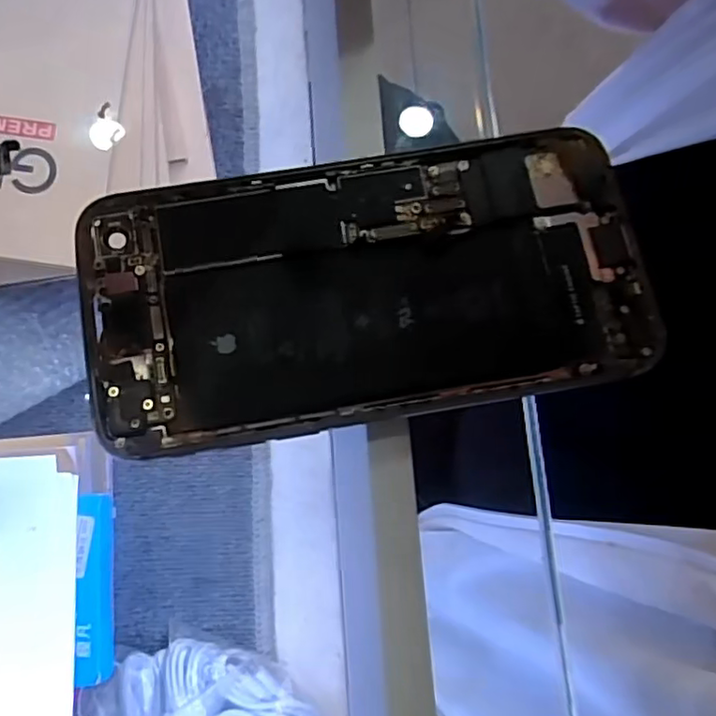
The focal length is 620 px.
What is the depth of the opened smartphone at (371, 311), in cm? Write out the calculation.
Opposite edges: (83, 333), (641, 252)
True size parallel to the image plane ≈ 14.1 cm
Size in the image = √((641 − 83)² + (333 − 252)²) = 564 px
Depth = focal length × true size / size in the image = 620 × 14.1 / 564 = 15.5 cm
